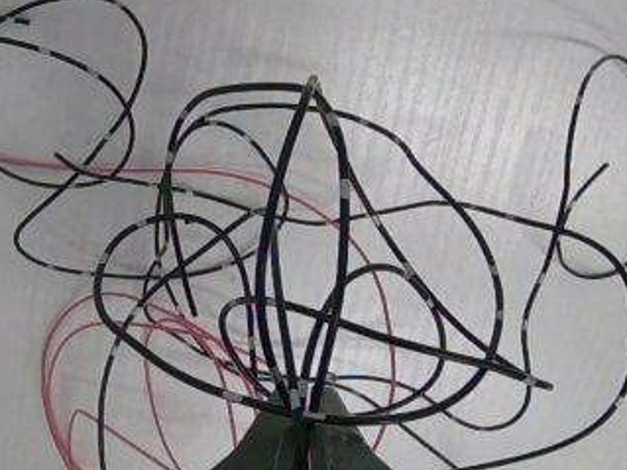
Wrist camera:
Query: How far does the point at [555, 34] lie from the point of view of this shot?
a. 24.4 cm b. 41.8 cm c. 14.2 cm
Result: a
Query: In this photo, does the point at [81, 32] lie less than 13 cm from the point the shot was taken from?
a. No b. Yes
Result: a
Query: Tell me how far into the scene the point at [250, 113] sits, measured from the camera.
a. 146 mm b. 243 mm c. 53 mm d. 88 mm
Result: b
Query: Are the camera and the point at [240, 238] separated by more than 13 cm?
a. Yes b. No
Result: a
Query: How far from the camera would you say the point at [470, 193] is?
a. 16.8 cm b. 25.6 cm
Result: b
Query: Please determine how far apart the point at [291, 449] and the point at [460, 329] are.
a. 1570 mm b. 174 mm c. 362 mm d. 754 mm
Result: b
